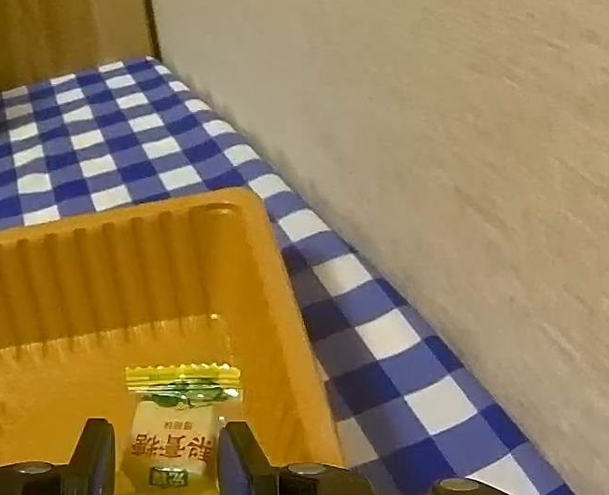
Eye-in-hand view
1. Could you estimate how much farther the spot at [76, 171] is from the camera than the spot at [506, 256]? Roughly is fine.
246mm
2. Estimate the camera's range to the spot at [449, 350]. Roughly is fine.
367mm
3. Say whether the spot at [478, 464] is located less than 690mm from the camera that shot this.
Yes
4. The spot at [539, 161] and the spot at [480, 199]: which of them is farther from the lens?
The spot at [480, 199]
5. Let me know the depth of the spot at [531, 488]. Roughly is fine.
287mm
